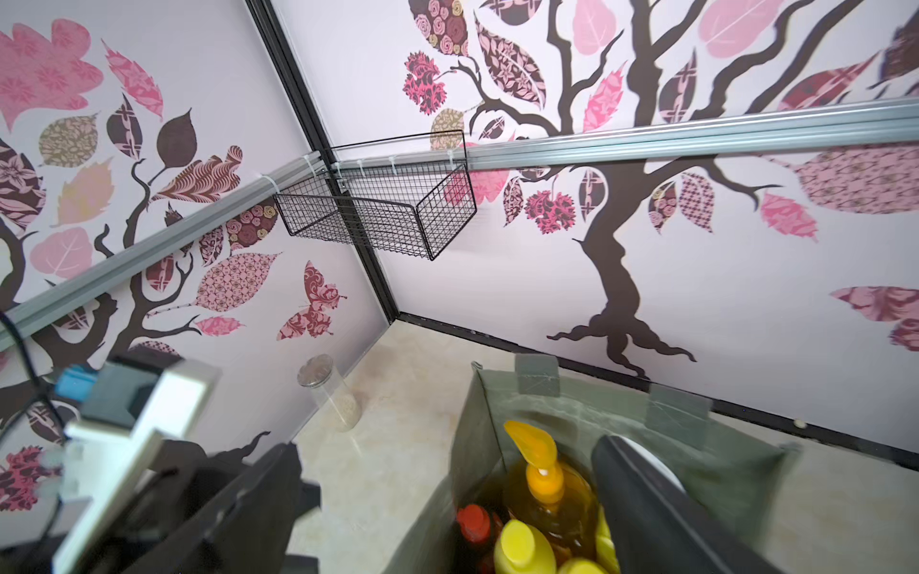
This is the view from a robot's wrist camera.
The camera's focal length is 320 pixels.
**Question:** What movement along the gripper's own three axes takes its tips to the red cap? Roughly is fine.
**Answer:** 1 inch right, then 9 inches down, then 4 inches forward

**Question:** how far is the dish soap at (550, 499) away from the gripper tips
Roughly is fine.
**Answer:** 11 inches

